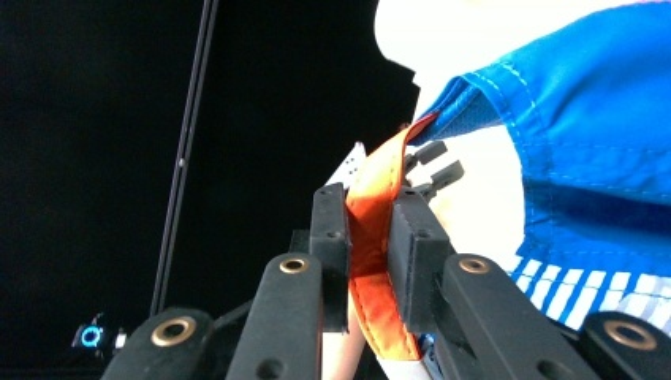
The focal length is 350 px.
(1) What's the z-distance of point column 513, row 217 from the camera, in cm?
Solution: 37.2 cm
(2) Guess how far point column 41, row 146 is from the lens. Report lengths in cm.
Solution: 102.5 cm
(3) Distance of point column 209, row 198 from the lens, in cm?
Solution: 122.4 cm
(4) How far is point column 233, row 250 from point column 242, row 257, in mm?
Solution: 46 mm
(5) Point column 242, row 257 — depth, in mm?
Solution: 1320 mm
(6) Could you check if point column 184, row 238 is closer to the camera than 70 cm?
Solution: no
